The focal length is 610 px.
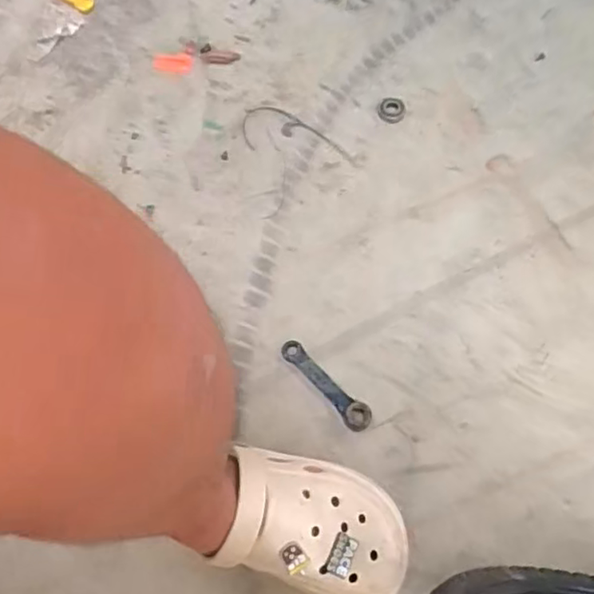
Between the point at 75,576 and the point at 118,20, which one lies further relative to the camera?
the point at 118,20

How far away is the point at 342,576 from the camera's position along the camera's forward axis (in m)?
0.540

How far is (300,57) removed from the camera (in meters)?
0.839

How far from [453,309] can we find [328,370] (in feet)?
0.522

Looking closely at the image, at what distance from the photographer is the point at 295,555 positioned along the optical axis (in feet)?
1.741

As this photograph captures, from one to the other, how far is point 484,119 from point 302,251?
316mm

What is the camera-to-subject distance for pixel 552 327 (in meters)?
0.681

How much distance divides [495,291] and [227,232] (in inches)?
12.63

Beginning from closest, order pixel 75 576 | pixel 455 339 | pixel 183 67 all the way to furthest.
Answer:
pixel 75 576 → pixel 455 339 → pixel 183 67

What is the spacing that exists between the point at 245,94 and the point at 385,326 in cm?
37.6

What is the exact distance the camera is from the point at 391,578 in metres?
0.543

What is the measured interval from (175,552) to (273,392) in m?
0.185

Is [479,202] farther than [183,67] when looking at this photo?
No

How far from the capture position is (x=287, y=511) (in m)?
0.543

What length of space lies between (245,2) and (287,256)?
0.410 metres

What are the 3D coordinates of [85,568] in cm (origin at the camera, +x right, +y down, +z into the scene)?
(-20.7, 26.5, 59.6)

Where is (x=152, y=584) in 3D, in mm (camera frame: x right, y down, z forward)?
(-140, 278, 590)

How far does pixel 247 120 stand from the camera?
79.8 centimetres

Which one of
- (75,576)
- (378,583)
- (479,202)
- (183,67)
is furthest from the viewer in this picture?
(183,67)

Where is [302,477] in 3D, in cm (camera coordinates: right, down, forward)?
(0.6, 17.0, 57.4)

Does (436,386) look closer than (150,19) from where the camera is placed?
Yes

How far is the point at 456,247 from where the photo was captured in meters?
0.722

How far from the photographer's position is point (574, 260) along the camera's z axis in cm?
71.2
